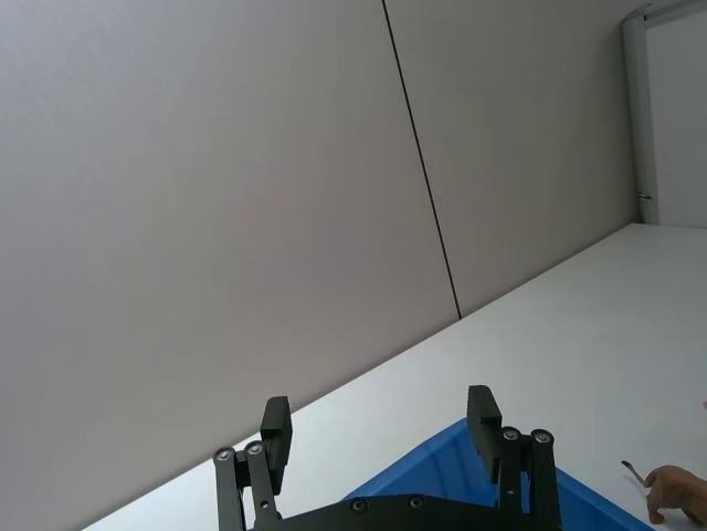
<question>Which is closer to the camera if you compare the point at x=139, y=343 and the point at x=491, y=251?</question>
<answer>Of the point at x=139, y=343 and the point at x=491, y=251, nearest the camera position is the point at x=139, y=343.</answer>
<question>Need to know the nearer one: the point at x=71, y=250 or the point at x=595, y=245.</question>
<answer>The point at x=71, y=250 and the point at x=595, y=245 differ in depth, and the closer of them is the point at x=71, y=250.</answer>
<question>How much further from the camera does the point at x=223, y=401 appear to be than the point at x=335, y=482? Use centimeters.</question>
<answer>The additional distance from the camera to the point at x=223, y=401, beyond the point at x=335, y=482, is 9.3 cm.</answer>
